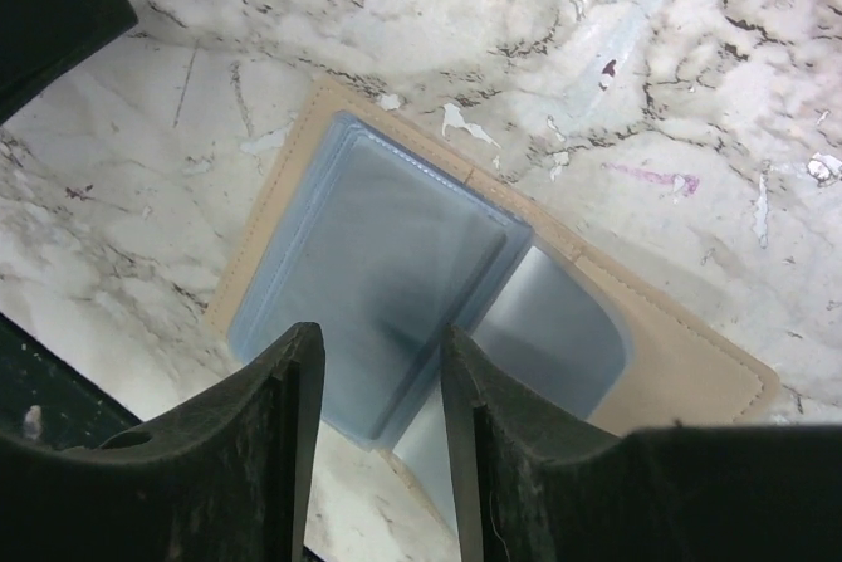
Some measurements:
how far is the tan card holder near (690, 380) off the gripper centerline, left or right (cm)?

9.3 centimeters right

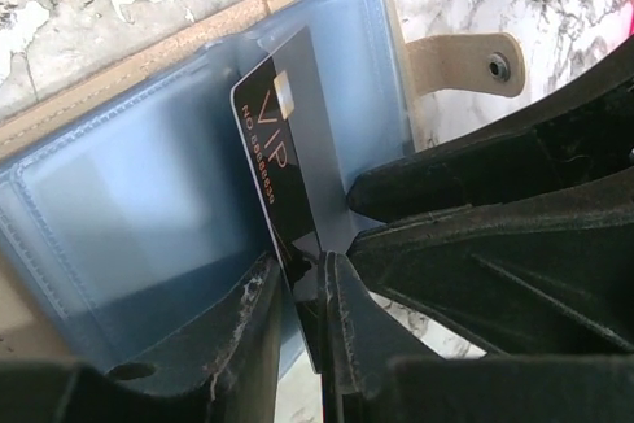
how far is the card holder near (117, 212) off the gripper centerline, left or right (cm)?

4.0 centimeters left

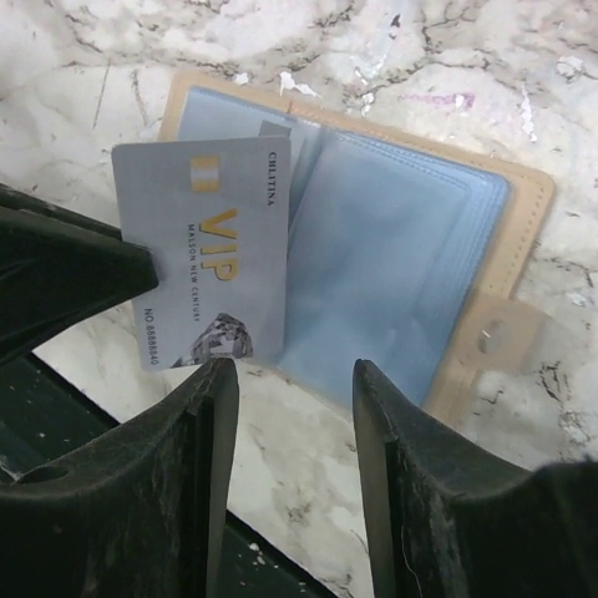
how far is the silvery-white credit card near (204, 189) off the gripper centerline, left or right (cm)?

2.8 centimeters left

